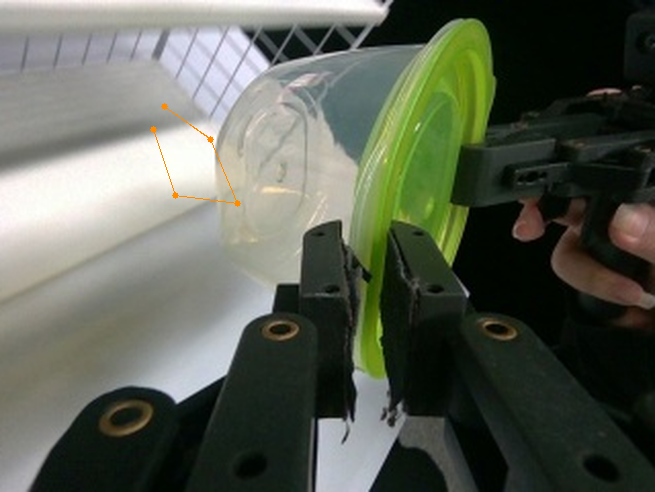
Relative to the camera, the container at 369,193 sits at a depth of 9.9 centimeters.
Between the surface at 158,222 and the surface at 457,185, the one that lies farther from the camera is the surface at 158,222.
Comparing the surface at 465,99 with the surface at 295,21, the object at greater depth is the surface at 295,21.
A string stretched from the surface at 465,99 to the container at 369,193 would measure 8.2 centimeters.
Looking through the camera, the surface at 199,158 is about 38.7 centimeters away.
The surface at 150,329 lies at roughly 29.4 centimeters from the camera.
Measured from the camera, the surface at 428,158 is 16.5 centimeters away.
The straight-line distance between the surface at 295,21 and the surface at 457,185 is 12.3 centimeters.
